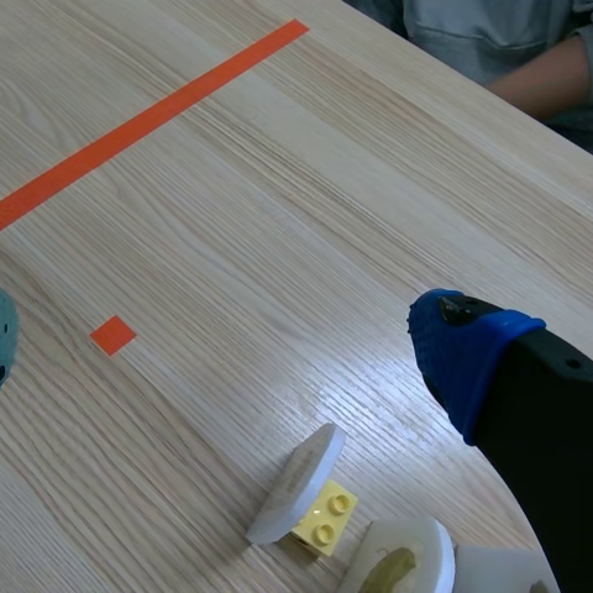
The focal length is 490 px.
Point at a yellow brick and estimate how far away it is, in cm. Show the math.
Location: (324, 517)
Endpoints: (308, 546), (347, 491)
Apparent size = √((347 − 308)² + (546 − 491)²) = 67 px
Actual size ≈ 3.2 cm
Depth = focal length × actual size / apparent size = 490 × 3.2 / 67 = 23.4 cm
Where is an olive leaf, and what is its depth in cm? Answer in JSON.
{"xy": [399, 572], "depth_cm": 19.7}
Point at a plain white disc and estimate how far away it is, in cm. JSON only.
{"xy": [294, 486], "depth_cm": 20.1}
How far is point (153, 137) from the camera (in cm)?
36.3
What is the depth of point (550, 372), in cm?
7.3
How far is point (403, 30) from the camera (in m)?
0.635
